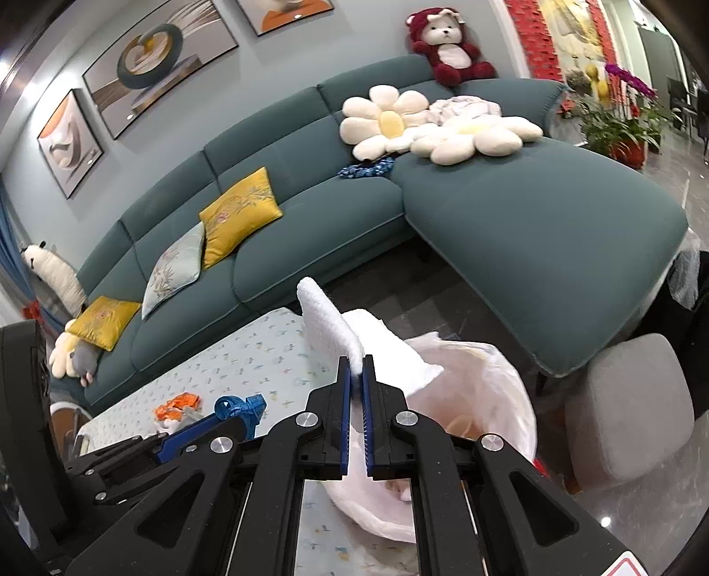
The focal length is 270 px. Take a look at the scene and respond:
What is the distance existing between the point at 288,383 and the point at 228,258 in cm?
83.0

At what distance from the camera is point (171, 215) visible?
1.270 m

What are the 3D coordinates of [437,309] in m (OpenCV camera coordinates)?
(0.296, 0.041, 0.972)

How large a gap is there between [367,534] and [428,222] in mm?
740

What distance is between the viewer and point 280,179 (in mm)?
1245

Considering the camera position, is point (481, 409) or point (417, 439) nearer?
point (417, 439)

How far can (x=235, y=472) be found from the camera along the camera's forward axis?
0.060 metres

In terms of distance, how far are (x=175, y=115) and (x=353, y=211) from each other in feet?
4.284

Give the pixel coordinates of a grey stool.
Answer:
(629,408)

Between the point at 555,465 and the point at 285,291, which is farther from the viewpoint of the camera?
the point at 285,291

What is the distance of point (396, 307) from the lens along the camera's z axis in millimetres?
1059

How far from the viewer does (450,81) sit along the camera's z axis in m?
1.139

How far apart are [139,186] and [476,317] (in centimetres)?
195.4

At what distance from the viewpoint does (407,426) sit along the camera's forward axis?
7.3cm

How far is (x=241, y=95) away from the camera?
1.141 metres

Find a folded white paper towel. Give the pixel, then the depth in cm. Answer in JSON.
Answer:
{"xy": [328, 324], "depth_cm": 14.3}

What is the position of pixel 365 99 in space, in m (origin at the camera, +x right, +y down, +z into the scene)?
(0.049, -1.023, 1.152)

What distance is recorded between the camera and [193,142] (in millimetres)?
1200

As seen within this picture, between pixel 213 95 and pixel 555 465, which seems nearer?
pixel 555 465
